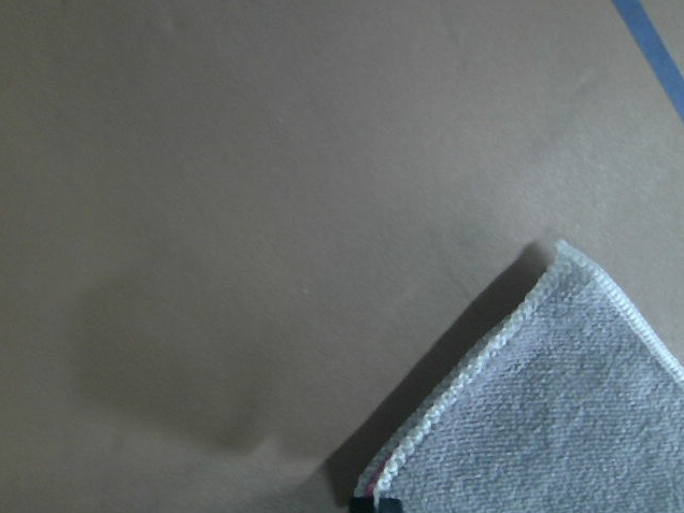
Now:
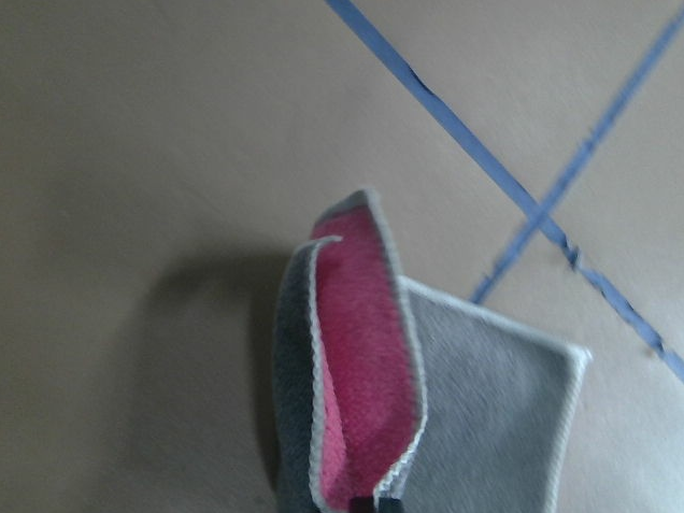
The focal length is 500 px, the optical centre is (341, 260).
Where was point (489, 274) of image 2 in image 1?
out of view
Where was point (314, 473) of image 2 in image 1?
out of view
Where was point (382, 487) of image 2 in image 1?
out of view
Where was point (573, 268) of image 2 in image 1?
out of view
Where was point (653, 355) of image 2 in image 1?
out of view
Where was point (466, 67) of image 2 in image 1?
out of view
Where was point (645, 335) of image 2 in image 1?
out of view
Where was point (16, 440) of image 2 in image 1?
out of view
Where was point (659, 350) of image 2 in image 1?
out of view
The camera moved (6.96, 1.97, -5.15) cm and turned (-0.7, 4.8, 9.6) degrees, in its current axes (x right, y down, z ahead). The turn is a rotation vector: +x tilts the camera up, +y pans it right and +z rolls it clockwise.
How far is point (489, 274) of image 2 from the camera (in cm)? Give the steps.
In image 1: out of view, so can't triangulate
Depth by eye ≈ 27.2 cm
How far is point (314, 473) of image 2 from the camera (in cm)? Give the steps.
In image 1: out of view, so can't triangulate
Depth by eye ≈ 16.3 cm
